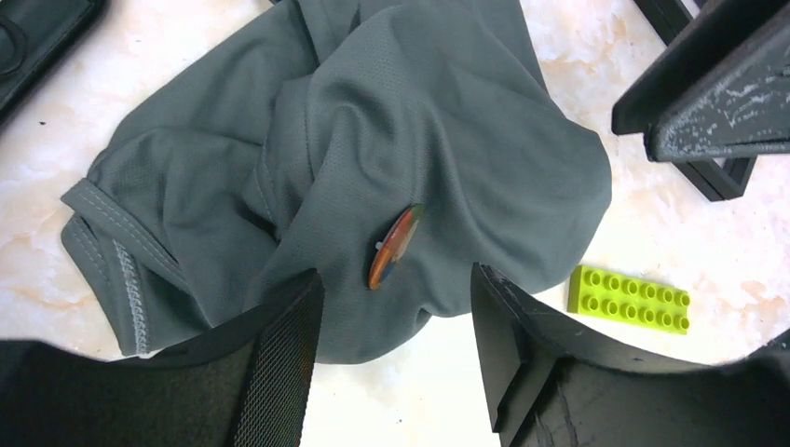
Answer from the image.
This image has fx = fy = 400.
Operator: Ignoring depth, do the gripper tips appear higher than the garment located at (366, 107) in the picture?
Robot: No.
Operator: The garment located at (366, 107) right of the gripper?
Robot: No.
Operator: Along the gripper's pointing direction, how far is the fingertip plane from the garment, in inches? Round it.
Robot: 2 inches.
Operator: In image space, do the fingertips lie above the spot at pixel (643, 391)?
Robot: Yes.
